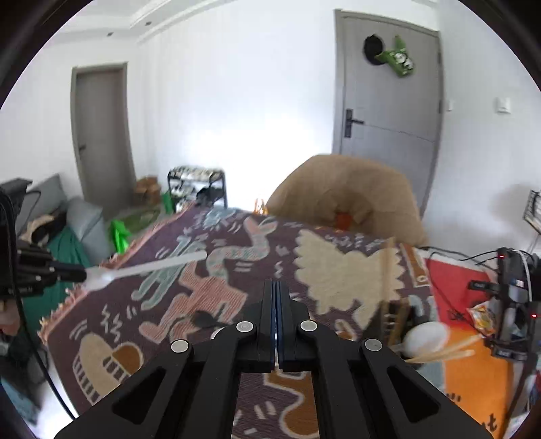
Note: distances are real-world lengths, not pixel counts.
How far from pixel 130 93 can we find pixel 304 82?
93.21 inches

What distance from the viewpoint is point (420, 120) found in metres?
1.133

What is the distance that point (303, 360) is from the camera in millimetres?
63

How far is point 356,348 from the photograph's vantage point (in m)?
0.065

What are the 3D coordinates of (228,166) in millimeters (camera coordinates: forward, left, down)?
(1965, 448, -655)

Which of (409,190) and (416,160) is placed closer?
(409,190)

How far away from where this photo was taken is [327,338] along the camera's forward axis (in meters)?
0.066

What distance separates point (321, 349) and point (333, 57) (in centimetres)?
181.0

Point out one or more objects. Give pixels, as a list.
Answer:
- holder (399, 317)
- orange mat (473, 371)
- white spoon (426, 338)

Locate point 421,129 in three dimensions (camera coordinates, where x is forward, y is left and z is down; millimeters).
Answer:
(1165, -1147, -801)

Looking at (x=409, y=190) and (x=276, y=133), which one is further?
(x=276, y=133)

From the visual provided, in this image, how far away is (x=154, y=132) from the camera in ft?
6.766

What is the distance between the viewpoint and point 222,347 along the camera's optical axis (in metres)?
0.062

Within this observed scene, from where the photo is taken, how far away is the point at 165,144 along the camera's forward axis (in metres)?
2.101

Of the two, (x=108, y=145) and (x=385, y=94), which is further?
(x=108, y=145)

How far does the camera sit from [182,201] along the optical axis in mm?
2167

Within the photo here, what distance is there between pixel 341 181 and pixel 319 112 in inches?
42.57

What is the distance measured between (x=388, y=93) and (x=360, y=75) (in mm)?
251
